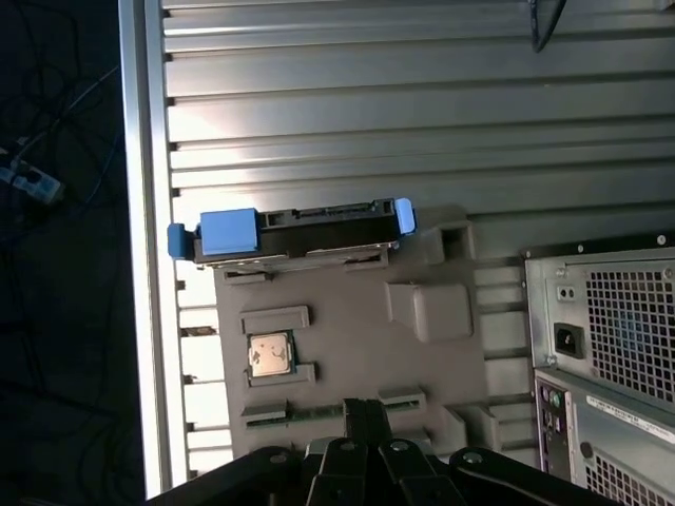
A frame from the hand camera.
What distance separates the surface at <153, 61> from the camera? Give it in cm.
Somewhere near 35.8 cm.
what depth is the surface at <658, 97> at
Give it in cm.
It's 37.5 cm away.
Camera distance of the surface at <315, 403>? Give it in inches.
13.7 in, roughly.
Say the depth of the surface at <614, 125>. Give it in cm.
Maybe 37.2 cm.
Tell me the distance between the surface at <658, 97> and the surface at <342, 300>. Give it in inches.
They're about 13.4 in apart.
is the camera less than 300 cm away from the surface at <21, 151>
yes
